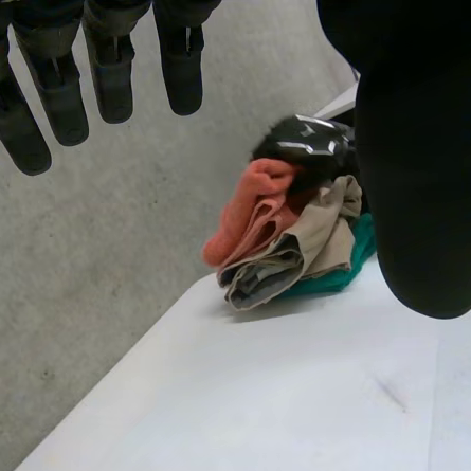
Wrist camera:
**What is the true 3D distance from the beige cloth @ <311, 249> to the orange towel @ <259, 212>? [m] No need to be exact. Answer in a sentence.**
Going straight from the beige cloth @ <311, 249> to the orange towel @ <259, 212> covers 0.09 metres.

